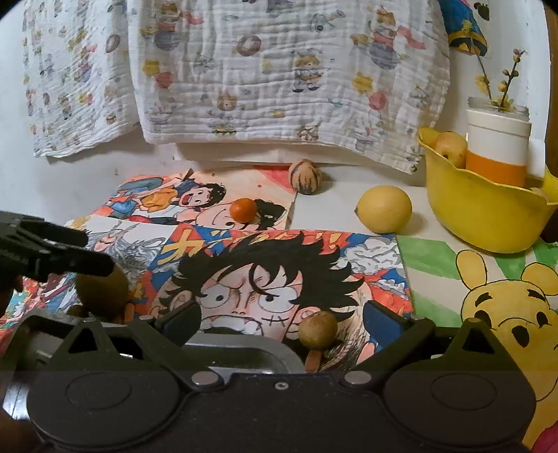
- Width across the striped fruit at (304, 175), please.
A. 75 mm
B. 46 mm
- B. 46 mm
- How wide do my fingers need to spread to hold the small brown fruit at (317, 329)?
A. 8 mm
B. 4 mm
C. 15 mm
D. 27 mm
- D. 27 mm
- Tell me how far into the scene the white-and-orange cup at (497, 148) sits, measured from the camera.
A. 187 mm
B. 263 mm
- A. 187 mm
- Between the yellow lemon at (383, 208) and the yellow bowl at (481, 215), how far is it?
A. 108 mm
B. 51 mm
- A. 108 mm
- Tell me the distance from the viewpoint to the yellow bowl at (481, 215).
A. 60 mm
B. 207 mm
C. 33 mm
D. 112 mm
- B. 207 mm
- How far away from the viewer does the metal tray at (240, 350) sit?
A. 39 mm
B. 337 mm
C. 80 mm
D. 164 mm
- D. 164 mm
